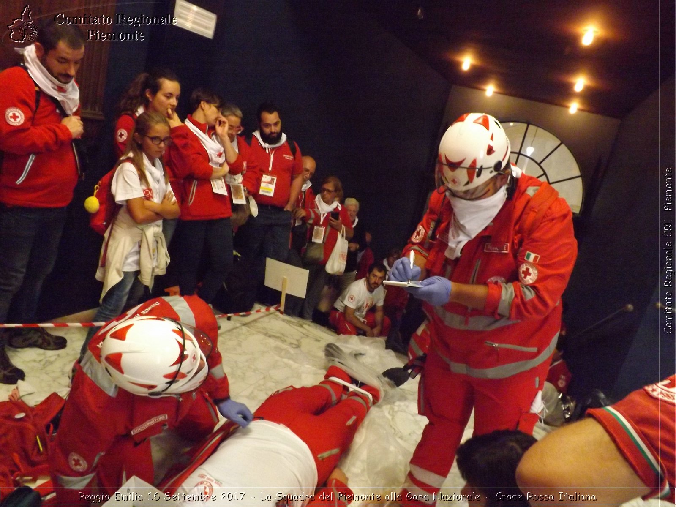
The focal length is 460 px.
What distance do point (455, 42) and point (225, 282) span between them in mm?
3235

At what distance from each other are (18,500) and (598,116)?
283 inches

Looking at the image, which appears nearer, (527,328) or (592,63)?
(527,328)

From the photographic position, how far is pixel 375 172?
225 inches

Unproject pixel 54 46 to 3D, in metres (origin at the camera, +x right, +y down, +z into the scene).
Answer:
(-1.11, -0.81, 1.80)

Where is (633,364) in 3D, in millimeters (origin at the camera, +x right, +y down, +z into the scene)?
(1732, 650, 2684)

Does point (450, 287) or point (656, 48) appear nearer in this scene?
point (450, 287)

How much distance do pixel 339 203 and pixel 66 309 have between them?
6.71 feet

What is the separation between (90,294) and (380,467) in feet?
6.32

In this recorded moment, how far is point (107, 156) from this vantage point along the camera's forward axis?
252 centimetres

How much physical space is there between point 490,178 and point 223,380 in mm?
1164

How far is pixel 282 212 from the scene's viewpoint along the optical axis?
3.30 metres

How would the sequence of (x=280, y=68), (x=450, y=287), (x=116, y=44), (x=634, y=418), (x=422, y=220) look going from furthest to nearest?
(x=280, y=68), (x=116, y=44), (x=422, y=220), (x=450, y=287), (x=634, y=418)

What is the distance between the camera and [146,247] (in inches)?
88.0

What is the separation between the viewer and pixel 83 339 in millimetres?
2506

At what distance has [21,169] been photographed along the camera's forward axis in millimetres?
1925

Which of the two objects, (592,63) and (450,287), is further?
(592,63)

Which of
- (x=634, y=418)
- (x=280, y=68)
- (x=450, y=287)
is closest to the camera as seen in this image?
(x=634, y=418)

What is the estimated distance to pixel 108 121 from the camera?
2.46m

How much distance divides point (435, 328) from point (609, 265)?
8.90 ft

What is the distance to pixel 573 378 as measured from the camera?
3.44 metres

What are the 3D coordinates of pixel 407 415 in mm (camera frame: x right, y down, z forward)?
(377, 874, 2471)

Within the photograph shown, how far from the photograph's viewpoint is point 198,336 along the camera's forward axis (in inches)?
60.1
